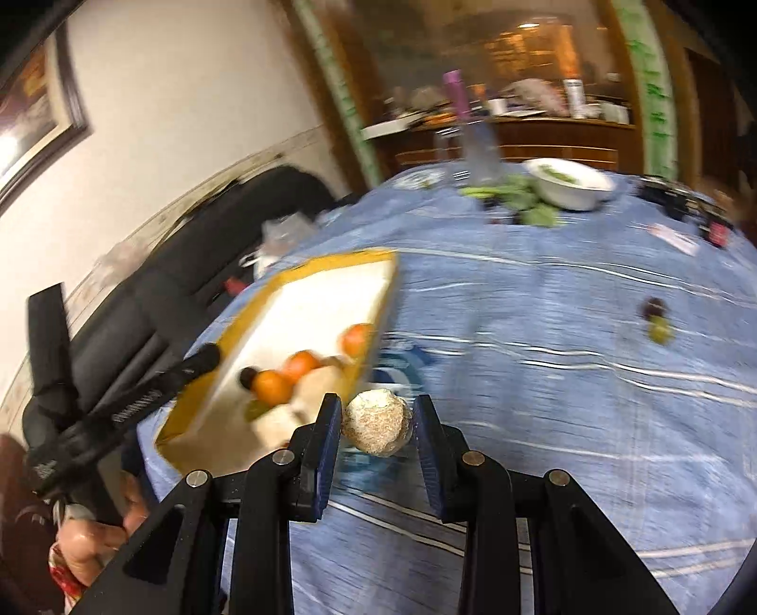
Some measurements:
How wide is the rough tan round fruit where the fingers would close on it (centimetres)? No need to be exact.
3
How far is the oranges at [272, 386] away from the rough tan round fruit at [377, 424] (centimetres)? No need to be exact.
16
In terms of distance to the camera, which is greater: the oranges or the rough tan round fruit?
oranges
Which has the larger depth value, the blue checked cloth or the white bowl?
white bowl
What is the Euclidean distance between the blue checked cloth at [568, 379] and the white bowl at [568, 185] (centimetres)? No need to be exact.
30
